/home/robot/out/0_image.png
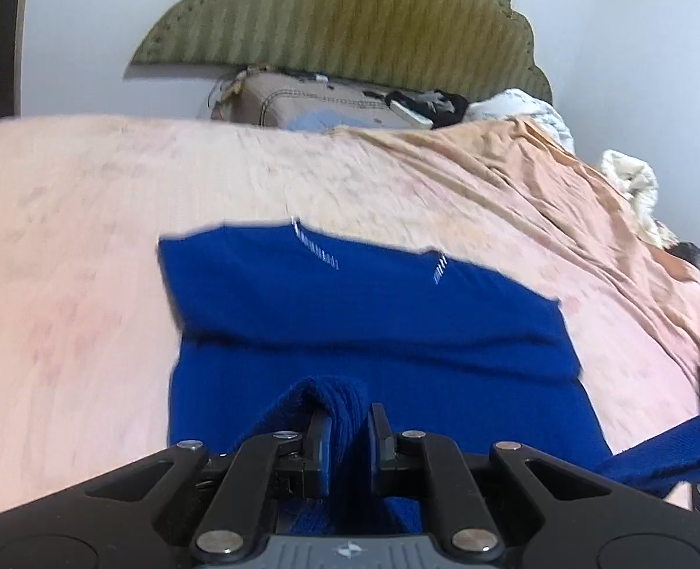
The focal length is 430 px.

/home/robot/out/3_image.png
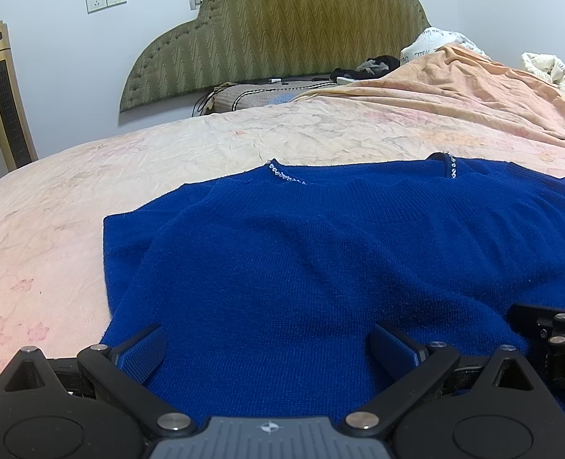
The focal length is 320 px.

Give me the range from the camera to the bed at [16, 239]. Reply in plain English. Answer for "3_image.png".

25.2cm, roughly.

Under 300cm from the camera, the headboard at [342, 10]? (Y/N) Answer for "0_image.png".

Y

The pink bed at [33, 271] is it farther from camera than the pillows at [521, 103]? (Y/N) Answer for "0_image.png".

N

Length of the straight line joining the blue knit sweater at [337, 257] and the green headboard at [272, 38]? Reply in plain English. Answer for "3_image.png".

~142.6cm

